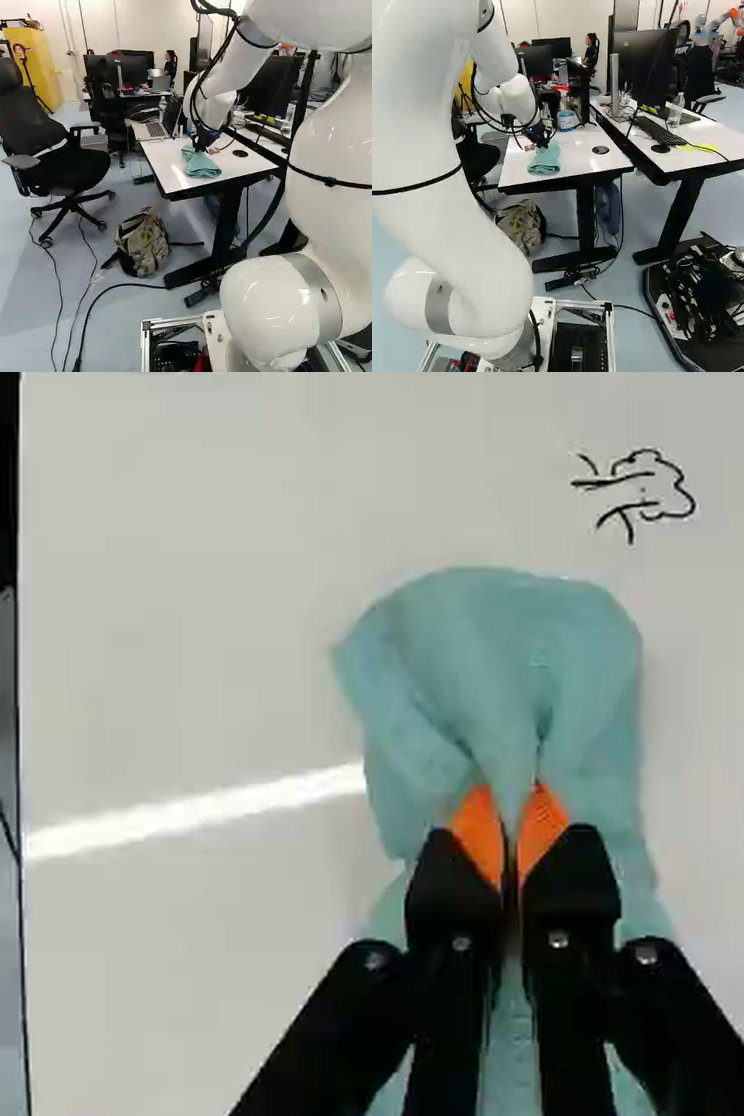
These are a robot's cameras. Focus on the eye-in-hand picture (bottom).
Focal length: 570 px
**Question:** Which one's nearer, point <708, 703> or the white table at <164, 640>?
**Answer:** point <708, 703>

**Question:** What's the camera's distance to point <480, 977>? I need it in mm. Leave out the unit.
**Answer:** 121

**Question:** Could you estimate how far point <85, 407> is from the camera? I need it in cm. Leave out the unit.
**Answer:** 36.2

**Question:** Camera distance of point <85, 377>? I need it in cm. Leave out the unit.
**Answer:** 36.7

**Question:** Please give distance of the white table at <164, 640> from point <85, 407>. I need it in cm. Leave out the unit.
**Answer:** 16.0

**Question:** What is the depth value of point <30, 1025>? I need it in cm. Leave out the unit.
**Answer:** 28.6

